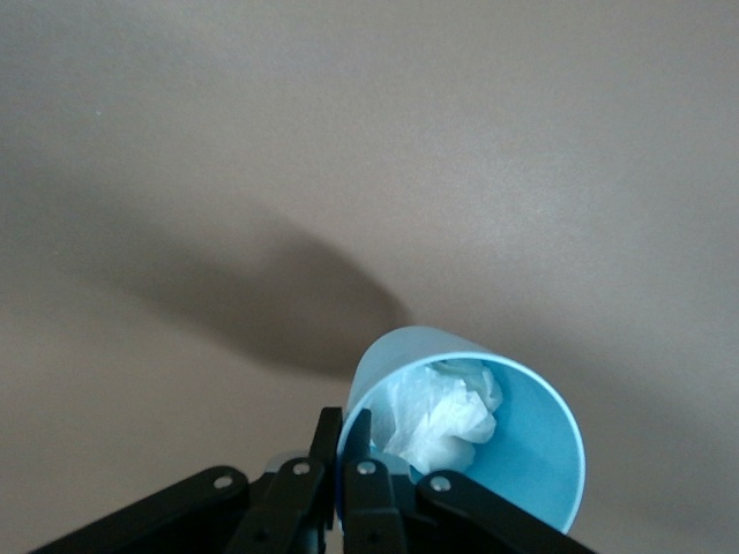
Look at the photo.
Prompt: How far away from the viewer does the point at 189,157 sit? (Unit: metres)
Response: The depth is 0.20m.

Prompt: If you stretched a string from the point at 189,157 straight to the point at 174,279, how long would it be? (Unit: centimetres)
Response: Roughly 6cm in a straight line.

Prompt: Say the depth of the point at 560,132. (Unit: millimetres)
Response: 222mm from the camera.

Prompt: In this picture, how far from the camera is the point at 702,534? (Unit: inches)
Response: Somewhere near 13in.

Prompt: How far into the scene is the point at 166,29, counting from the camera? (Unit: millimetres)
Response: That's 187mm.

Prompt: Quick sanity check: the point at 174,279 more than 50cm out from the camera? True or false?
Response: False

